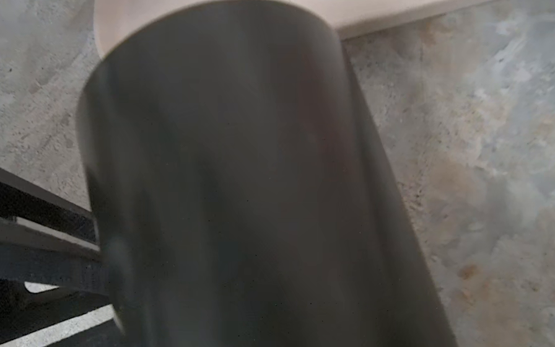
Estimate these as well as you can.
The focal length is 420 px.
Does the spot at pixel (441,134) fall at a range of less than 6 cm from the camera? No.
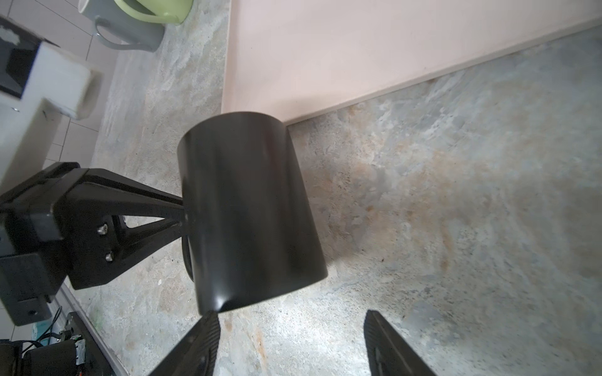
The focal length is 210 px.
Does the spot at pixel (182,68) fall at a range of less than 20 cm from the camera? No.
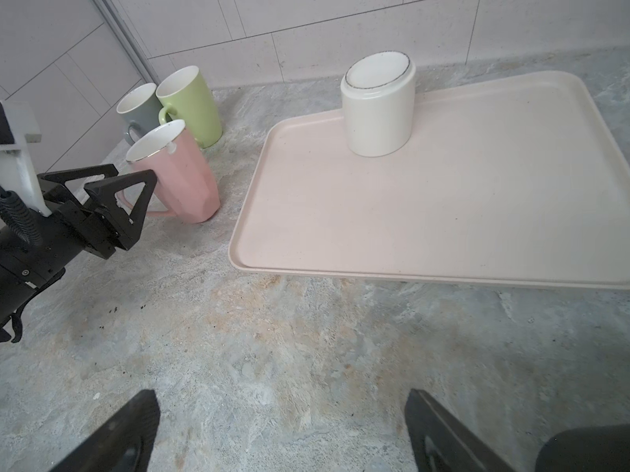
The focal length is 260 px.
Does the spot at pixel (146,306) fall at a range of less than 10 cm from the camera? No.
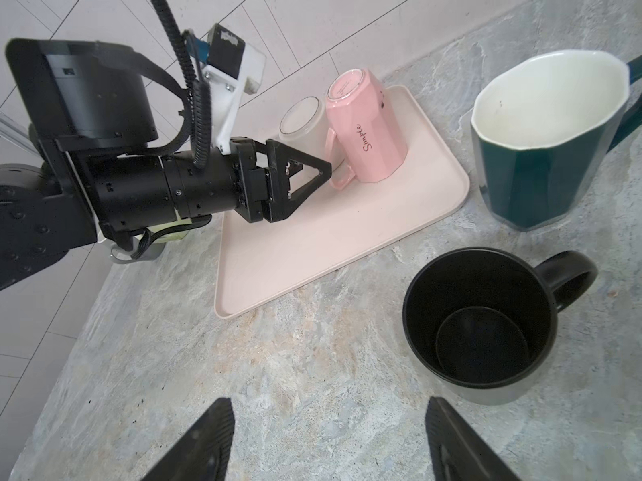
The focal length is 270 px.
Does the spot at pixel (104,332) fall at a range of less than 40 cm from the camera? No.
